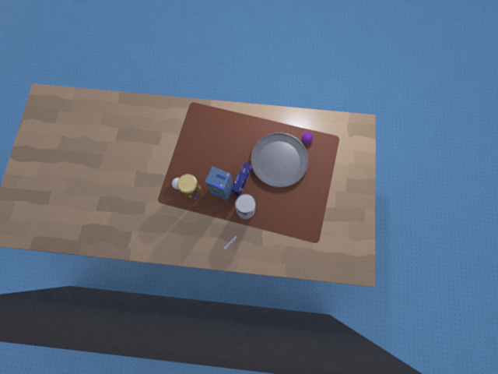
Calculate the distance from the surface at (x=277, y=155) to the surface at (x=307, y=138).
13.0 cm
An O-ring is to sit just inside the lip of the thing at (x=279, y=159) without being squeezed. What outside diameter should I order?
21.2 cm
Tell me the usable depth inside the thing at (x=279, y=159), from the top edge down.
2.0 cm
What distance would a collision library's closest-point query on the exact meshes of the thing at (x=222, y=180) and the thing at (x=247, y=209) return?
4.3 cm
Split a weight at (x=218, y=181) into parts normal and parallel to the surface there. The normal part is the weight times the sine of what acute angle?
89 degrees
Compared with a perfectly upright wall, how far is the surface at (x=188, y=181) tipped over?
90 degrees
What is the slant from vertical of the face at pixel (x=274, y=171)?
90 degrees
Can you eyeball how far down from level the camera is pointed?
76 degrees
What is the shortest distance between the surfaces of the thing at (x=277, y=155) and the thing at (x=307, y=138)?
1.0 cm
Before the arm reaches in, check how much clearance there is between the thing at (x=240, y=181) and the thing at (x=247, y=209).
2.1 cm
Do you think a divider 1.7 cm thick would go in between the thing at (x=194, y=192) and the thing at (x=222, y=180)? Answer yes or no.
yes
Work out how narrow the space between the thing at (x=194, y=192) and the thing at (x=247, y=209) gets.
14.2 cm
